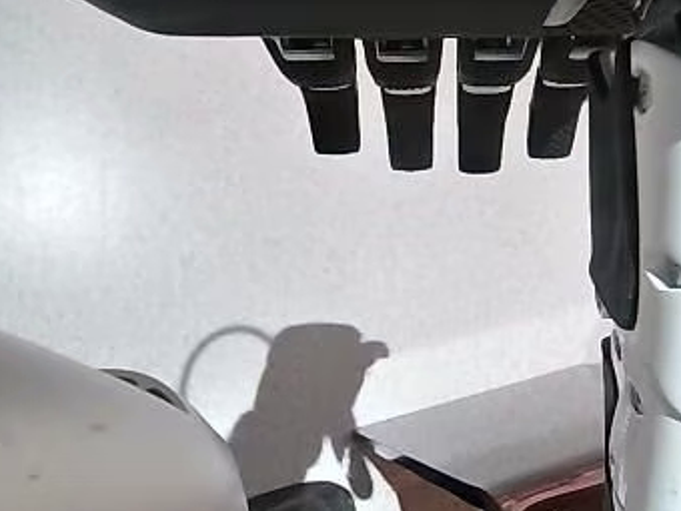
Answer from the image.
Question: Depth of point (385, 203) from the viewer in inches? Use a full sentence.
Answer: The z-distance from the camera to point (385, 203) is 26.7 inches.

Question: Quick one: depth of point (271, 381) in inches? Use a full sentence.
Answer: The camera is separated from point (271, 381) by 24.1 inches.

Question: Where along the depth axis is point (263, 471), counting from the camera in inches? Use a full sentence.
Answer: The range from the camera to point (263, 471) is 23.1 inches.

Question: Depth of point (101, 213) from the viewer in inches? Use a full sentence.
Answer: The camera is separated from point (101, 213) by 25.6 inches.

